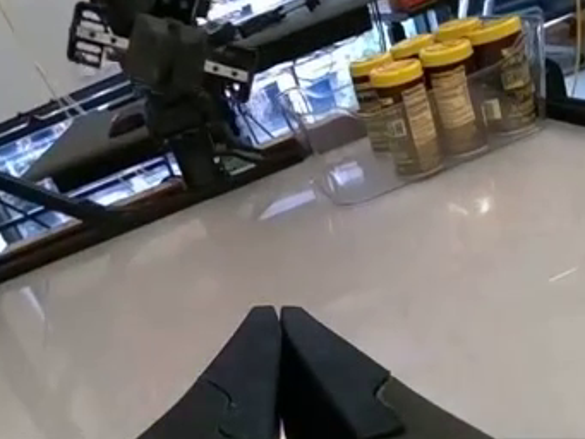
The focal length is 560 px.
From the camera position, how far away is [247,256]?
21.85 inches

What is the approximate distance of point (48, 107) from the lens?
307.9cm

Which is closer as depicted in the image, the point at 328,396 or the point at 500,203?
the point at 328,396

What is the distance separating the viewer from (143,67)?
50.7 centimetres

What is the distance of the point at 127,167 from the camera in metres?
1.053

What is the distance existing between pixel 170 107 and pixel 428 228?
1.195ft

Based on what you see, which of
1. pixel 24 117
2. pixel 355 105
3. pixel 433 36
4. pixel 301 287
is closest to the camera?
pixel 301 287

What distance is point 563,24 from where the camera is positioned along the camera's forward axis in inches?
143.05

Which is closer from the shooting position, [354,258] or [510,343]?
[510,343]

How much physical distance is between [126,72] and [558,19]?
3.707 metres

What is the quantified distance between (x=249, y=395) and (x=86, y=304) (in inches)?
21.71

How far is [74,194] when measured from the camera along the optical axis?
3.476 ft

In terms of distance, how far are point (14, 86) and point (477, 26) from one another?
9.838 feet

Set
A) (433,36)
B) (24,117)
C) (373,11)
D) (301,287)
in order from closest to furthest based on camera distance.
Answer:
(301,287) → (433,36) → (373,11) → (24,117)

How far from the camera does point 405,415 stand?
0.065 meters

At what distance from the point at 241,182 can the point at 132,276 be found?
22.1 cm

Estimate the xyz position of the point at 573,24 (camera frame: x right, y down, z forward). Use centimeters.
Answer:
(169.5, -118.4, 362.3)

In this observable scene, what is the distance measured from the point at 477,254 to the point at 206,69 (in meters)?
0.315

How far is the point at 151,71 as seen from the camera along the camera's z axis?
50.4 centimetres

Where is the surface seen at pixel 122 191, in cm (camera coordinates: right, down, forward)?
(-27.6, -4.6, 87.9)

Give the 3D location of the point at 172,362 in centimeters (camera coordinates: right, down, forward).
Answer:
(-9.4, 11.1, 42.2)

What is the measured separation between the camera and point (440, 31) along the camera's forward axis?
633 millimetres

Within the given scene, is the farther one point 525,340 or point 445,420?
point 525,340
